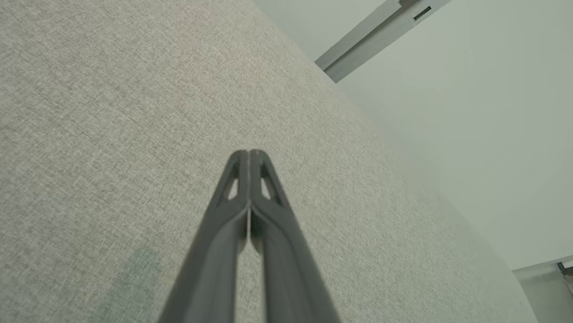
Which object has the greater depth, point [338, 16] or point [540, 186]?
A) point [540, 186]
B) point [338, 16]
A
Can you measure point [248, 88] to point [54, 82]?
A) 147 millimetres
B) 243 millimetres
A
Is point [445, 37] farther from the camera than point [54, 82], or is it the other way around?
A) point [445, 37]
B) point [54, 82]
A
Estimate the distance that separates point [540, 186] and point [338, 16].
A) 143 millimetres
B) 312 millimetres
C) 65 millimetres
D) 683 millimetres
D
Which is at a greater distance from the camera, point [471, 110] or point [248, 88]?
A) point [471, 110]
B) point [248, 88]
A
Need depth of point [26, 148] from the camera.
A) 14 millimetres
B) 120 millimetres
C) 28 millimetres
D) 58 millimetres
B
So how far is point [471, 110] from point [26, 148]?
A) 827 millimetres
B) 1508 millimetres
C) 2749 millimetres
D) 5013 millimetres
A
